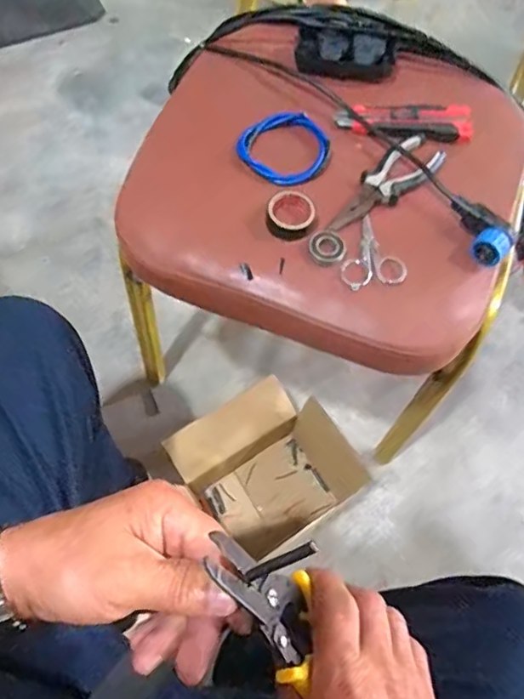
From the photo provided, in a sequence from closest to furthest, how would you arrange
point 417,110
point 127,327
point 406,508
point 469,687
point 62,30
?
point 469,687 < point 417,110 < point 406,508 < point 127,327 < point 62,30

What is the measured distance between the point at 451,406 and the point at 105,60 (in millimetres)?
1059

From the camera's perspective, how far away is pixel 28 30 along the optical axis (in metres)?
1.262

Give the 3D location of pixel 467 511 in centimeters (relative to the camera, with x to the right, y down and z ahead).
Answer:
(32.6, 25.7, 87.3)

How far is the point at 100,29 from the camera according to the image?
49.11 inches

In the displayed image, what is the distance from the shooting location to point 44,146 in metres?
1.108

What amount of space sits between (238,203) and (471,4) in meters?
1.134

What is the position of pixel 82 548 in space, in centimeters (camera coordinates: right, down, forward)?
(-9.0, 9.9, 27.4)

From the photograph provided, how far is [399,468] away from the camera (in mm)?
889

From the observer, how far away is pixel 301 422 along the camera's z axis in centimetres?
89.5

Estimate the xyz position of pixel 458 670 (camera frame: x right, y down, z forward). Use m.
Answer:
(0.158, 0.259, 0.444)

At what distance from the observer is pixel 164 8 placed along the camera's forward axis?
1224mm

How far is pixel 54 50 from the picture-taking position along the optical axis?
1254 mm

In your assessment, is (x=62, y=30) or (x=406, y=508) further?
(x=62, y=30)

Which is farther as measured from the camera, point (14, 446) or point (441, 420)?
point (441, 420)

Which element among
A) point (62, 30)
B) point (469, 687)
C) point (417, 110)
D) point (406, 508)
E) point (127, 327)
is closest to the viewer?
point (469, 687)

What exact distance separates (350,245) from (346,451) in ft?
1.428

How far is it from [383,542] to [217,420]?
1.066ft

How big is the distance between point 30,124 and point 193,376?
0.680 metres

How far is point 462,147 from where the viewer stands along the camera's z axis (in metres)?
0.581

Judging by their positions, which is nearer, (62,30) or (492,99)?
(492,99)

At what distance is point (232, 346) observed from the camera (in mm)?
988

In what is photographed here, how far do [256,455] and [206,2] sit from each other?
39.46 inches
